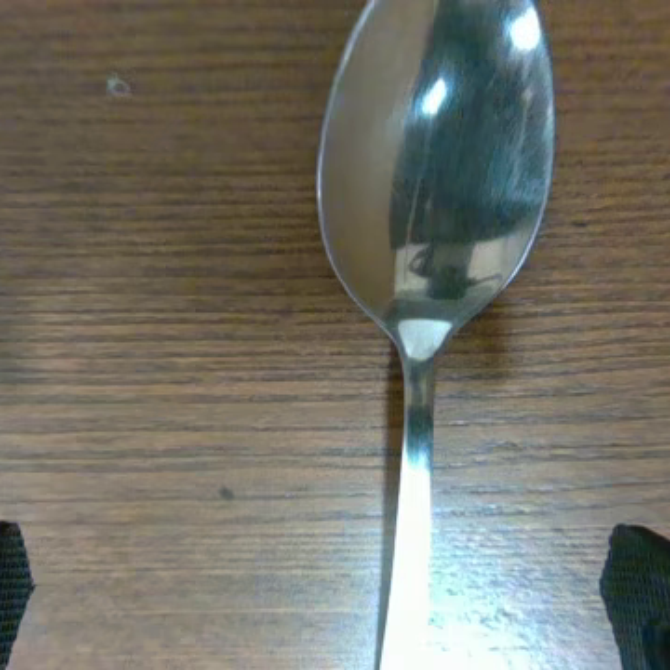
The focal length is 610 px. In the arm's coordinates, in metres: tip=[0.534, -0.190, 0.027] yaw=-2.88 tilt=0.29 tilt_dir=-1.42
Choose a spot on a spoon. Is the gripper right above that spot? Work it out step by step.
Spoon: at (436, 151)
Going straight down, the gripper lands at: (304, 478)
Offset right in the picture ≈ 0.021 m
Offset up in the picture ≈ 0.064 m
Picture right, in the arm's axes = (cos(yaw), sin(yaw)) = (cos(-2.88), sin(-2.88)) = (-0.966, -0.259)
Picture up, in the arm's axes = (-sin(yaw), cos(yaw)) = (0.259, -0.966)
Move = offset right × picture right + offset up × picture up = 0.021 × (-0.966, -0.259) + 0.064 × (0.259, -0.966) = (-0.004, -0.067) m
Target = tip + move = (0.534, -0.190) + (-0.004, -0.067) = (0.530, -0.257) m
Distance to move = √((-0.004)² + (-0.067)²) = 0.067 m
Lined up (within 0.02 m)? 0.067 ≥ 0.02, so no
